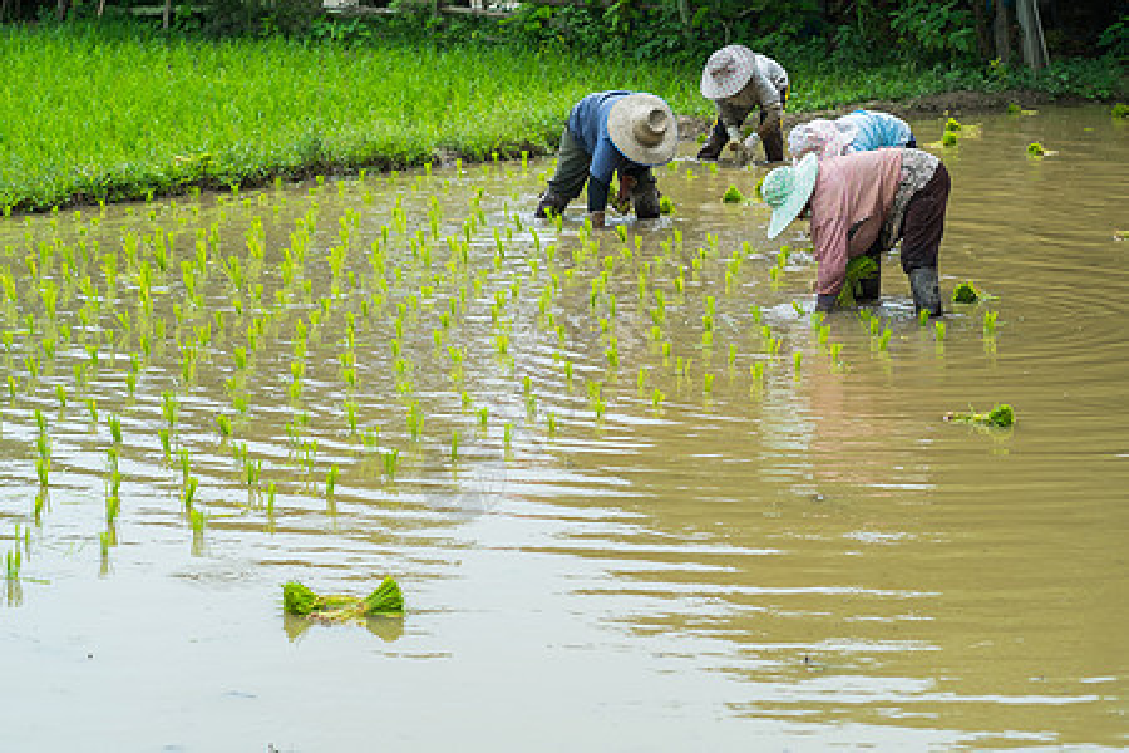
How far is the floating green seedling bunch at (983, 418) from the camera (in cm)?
873.9
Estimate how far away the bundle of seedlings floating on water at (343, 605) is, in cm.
639.9
